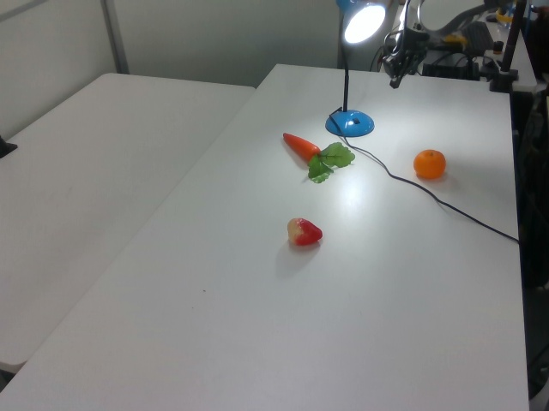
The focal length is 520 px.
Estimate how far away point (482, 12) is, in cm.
98.2
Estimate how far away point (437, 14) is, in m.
1.026
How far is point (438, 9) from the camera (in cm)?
102.2
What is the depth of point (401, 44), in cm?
123.1
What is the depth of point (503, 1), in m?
0.950
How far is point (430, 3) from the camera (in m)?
1.030
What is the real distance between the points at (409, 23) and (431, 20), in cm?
15.0
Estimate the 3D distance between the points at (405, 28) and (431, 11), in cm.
19.8
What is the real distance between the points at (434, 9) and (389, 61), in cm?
23.9
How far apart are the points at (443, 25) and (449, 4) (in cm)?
4.0
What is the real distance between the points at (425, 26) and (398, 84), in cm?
29.0
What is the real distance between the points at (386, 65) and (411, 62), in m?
0.072
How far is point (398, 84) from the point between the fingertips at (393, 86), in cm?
1.8
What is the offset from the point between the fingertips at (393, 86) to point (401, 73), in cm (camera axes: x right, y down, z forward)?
1.3, -2.6, -3.6
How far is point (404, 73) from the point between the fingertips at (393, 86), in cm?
5.1
